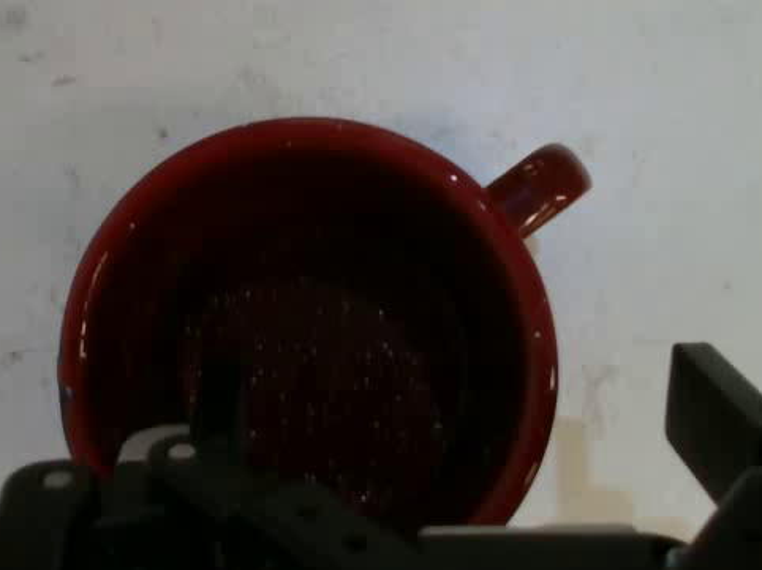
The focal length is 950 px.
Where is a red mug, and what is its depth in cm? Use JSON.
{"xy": [326, 248], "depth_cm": 27.5}
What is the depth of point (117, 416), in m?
0.215
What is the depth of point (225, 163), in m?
0.204
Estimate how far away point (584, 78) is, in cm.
28.9
